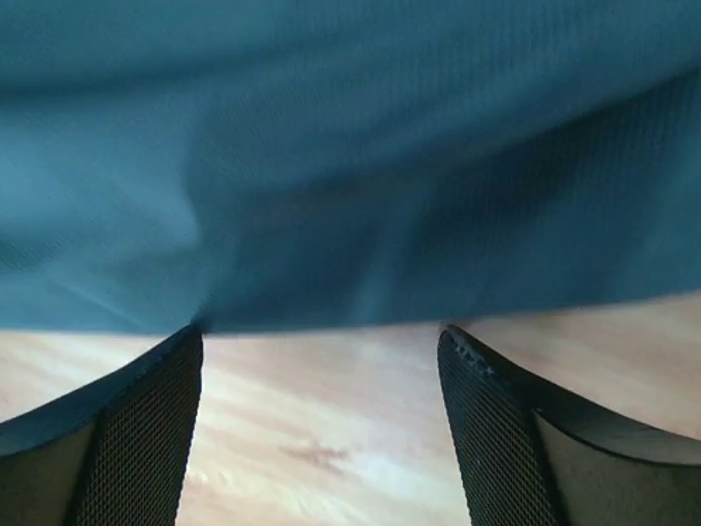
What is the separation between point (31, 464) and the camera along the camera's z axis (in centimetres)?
6.3

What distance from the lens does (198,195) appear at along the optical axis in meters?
0.13

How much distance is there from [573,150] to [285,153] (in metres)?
0.06

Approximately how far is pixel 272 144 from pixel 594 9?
69 mm

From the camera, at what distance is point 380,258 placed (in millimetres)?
138

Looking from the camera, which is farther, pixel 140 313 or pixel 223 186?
pixel 140 313

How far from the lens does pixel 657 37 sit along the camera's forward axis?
10.1 centimetres

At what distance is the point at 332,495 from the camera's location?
0.638ft

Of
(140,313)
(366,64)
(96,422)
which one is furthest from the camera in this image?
(140,313)

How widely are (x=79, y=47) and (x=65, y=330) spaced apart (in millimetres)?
93

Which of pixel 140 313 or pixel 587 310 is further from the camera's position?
pixel 140 313

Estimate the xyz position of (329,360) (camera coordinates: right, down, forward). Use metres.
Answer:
(-0.006, 0.029, 0.162)

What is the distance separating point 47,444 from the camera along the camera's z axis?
0.07 meters

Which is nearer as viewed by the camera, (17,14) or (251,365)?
(17,14)

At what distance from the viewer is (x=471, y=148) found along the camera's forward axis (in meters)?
0.12

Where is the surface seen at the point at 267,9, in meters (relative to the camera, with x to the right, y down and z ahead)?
(-0.017, -0.052, 0.111)

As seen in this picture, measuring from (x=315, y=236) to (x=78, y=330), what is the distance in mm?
91

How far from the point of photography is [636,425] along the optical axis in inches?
3.39

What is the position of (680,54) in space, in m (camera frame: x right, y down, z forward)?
(0.061, -0.038, 0.103)

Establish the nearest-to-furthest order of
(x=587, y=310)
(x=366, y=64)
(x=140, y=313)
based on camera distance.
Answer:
1. (x=366, y=64)
2. (x=587, y=310)
3. (x=140, y=313)

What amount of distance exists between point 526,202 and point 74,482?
0.10 meters

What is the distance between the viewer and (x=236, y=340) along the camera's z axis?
164 mm

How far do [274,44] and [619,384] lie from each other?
0.12 meters
